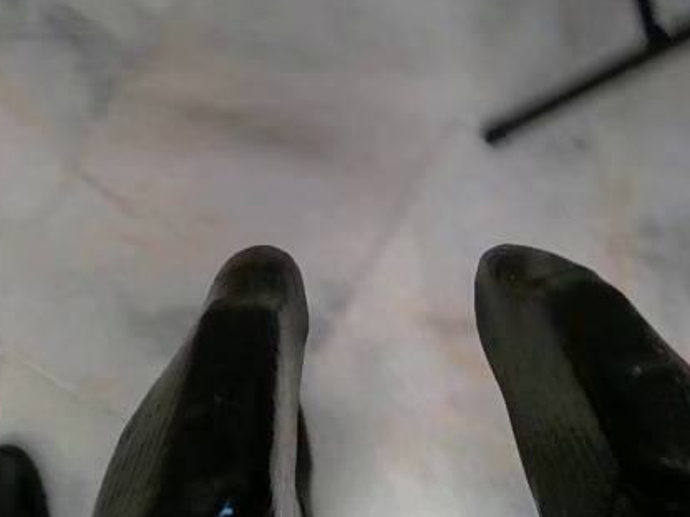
Depth of pixel (x=322, y=229) from the viewer? In m, please. Number only.
Answer:
0.676
What's the range from the camera to pixel (x=667, y=244)? In m, please. Number only.
Answer:
0.672
what depth is pixel (x=38, y=199) at
In m, please. Number only.
Answer:
0.686
